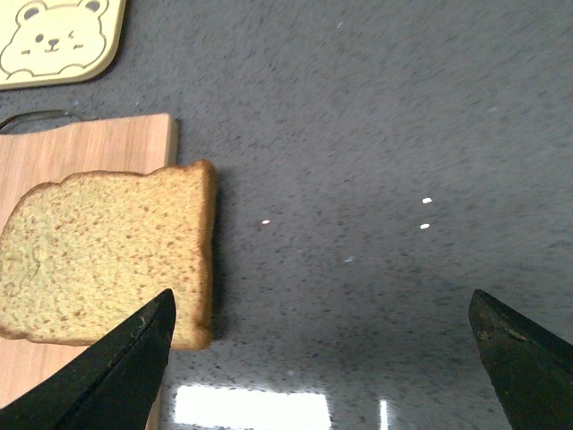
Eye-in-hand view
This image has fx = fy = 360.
Is the gripper going to be short of the slice at <94, 242> even after moving 90 millimetres in the direction it points? yes
For alignment with the slice at <94, 242>, is a left correction of the hand required? yes
